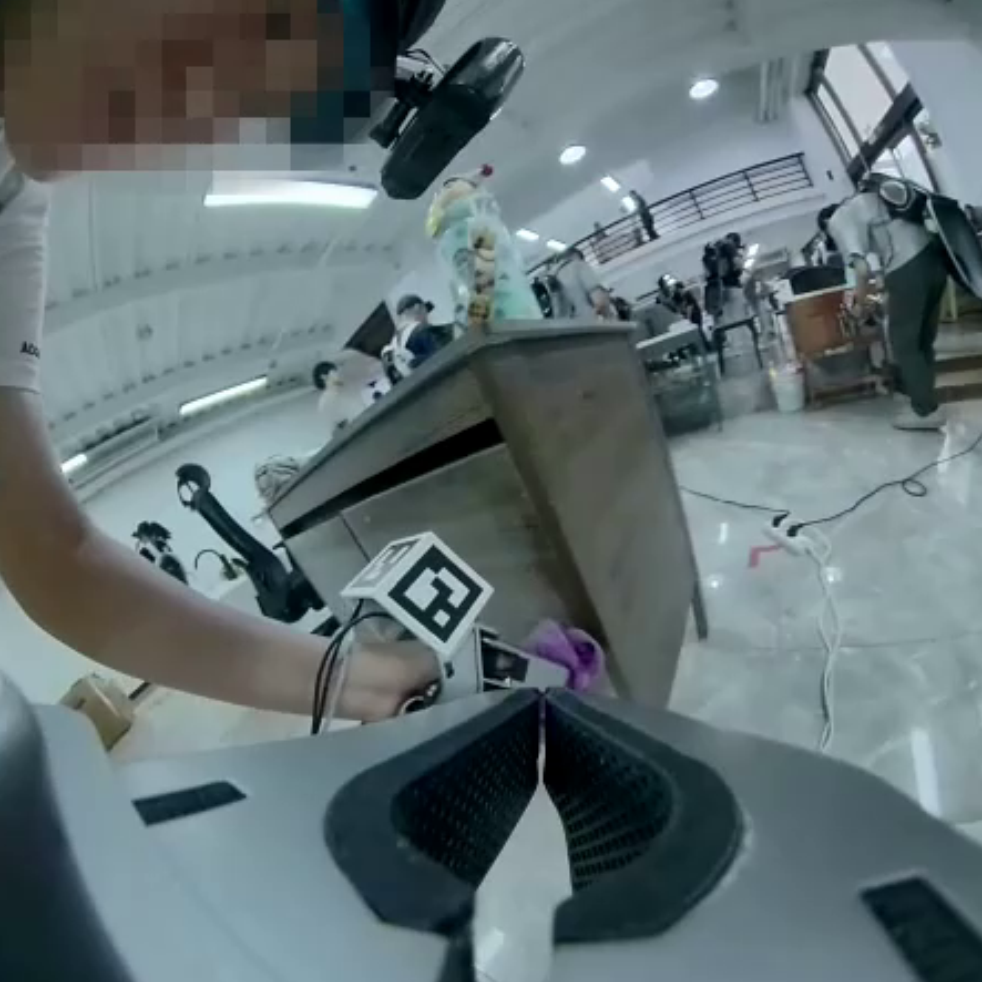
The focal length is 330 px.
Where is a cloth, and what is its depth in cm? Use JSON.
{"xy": [573, 655], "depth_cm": 29.8}
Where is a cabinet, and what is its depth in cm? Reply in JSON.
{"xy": [561, 495], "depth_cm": 28.9}
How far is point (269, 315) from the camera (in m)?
2.757
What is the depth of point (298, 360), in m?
3.918
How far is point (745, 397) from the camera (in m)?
2.306
